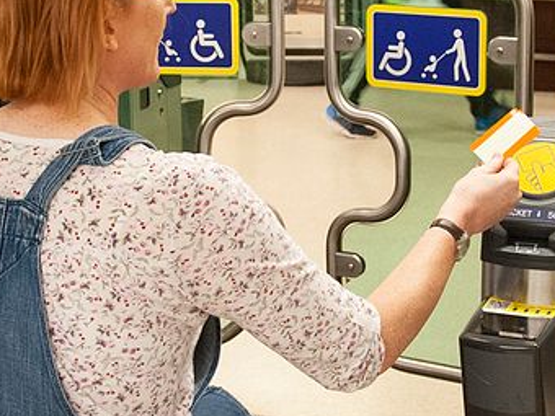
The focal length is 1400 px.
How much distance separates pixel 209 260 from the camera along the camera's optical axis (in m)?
1.47

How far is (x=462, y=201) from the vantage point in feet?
5.96

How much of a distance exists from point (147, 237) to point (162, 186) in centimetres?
5

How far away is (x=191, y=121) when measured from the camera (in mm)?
3848

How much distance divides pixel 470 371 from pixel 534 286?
0.57 feet

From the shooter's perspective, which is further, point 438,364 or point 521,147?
point 438,364

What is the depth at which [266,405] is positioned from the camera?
3.77m

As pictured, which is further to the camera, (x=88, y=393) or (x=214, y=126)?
(x=214, y=126)

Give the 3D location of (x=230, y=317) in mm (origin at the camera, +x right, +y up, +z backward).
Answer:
(-50, -117, -1510)

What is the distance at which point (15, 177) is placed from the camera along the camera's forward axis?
1490 millimetres

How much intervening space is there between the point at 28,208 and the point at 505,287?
895mm

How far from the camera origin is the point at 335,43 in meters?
3.39

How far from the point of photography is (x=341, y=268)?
3694mm

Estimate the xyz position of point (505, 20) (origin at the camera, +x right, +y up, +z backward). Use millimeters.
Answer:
(520, 428, -3169)

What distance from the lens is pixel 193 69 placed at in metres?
3.58

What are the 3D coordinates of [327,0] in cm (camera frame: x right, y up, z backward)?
(12, 50, -333)

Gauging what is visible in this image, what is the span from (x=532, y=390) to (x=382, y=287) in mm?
443

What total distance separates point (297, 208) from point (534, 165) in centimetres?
346

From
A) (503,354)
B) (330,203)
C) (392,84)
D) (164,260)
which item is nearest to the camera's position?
(164,260)

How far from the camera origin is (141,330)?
1472mm

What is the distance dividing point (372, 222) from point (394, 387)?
1.81 feet

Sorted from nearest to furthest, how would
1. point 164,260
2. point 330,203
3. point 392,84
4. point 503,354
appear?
point 164,260
point 503,354
point 392,84
point 330,203
